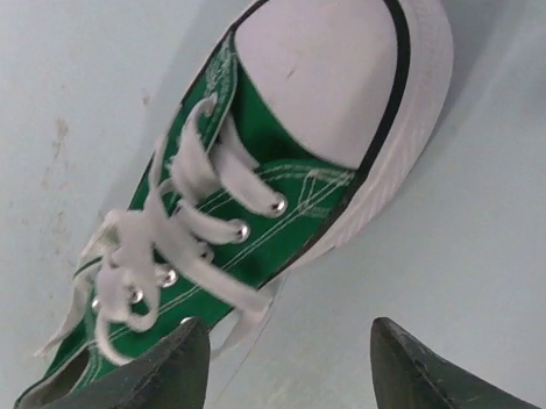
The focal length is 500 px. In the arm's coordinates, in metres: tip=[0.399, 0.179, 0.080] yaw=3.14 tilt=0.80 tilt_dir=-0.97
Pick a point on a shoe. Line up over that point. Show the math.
Shoe: pixel (293, 141)
Spot straight below the gripper: (381, 269)
Error right in the picture: about -0.016 m
Error up in the picture: about 0.053 m
Picture right, in the arm's axes = (cos(yaw), sin(yaw)) = (cos(3.14), sin(3.14)) = (-1.000, 0.002)
Picture up, in the arm's axes = (-sin(yaw), cos(yaw)) = (-0.002, -1.000)
Move = error right * picture right + error up * picture up = -0.016 * (-1.000, 0.002) + 0.053 * (-0.002, -1.000) = (0.016, -0.053) m
Goal = tip + move = (0.399, 0.179) + (0.016, -0.053) = (0.415, 0.126) m
Length of the move = sqrt(0.016^2 + (-0.053)^2) = 0.055 m
Lined up already (within 0.02 m)? 0.055 >= 0.02, so no
